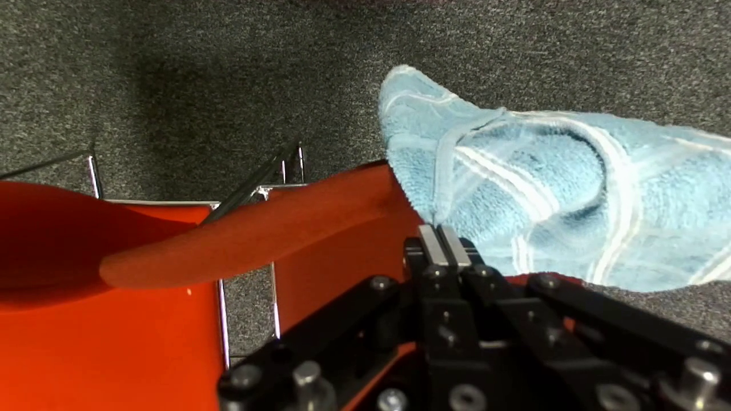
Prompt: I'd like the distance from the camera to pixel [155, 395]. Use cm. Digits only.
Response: 58.8

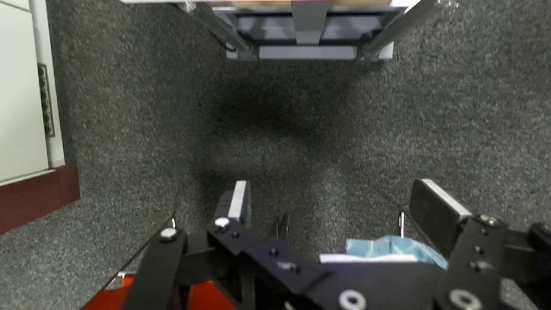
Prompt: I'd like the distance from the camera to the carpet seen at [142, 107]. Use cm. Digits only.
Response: 125.8

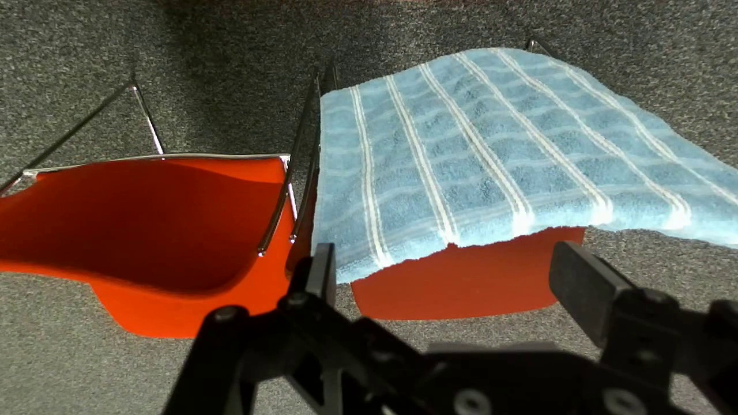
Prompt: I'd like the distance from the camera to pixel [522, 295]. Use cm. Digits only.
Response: 80.2

